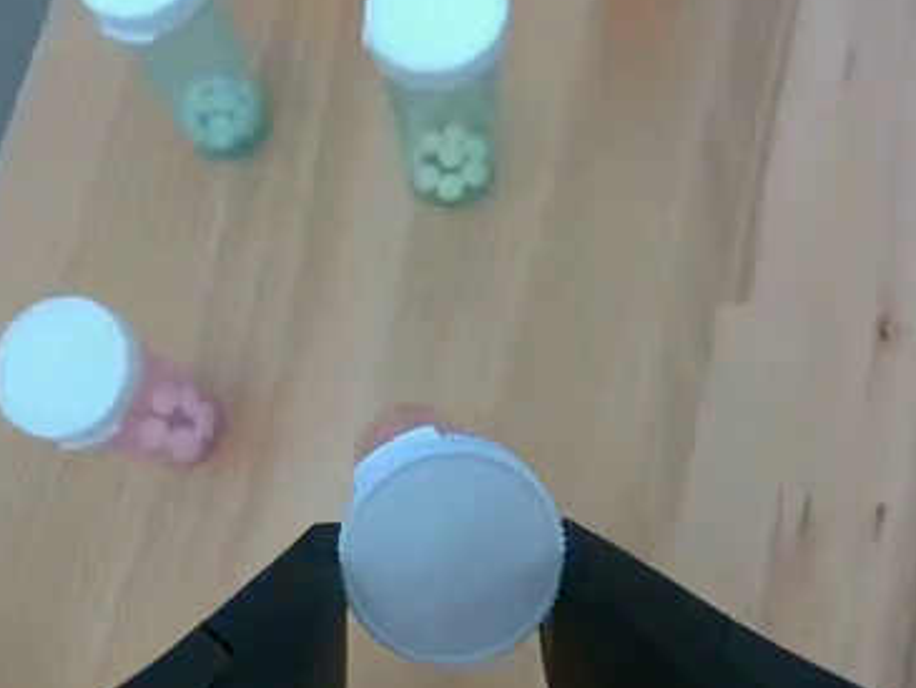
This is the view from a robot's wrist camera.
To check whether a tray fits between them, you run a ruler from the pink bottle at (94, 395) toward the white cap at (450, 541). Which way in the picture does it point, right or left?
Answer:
Right
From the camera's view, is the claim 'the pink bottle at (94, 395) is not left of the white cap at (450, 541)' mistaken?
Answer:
Yes
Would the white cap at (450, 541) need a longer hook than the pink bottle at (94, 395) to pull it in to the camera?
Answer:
No
